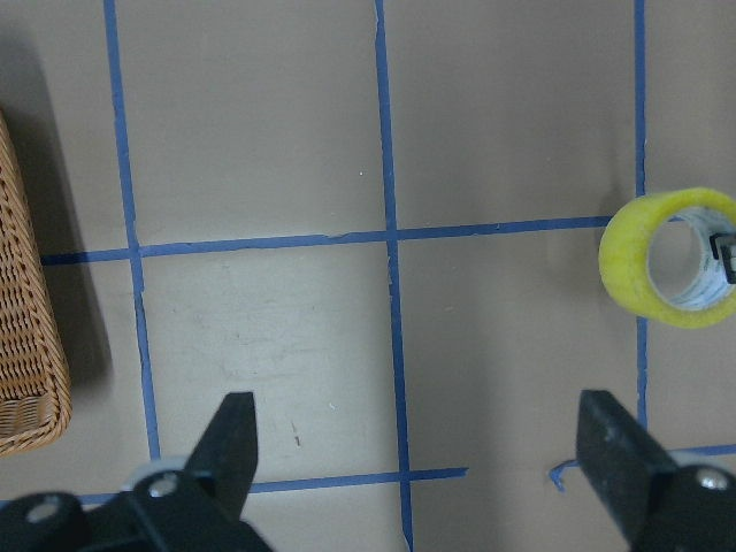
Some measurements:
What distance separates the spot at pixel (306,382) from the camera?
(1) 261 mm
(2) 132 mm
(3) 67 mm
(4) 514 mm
(4)
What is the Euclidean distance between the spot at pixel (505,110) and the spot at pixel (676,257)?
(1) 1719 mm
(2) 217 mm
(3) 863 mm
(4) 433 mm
(2)
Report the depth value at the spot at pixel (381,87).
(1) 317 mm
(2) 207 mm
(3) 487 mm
(3)
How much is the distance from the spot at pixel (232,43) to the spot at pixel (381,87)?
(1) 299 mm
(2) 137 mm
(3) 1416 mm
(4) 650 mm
(2)
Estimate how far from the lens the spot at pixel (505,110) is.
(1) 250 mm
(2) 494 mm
(2)
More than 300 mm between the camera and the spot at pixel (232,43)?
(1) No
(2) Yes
(2)
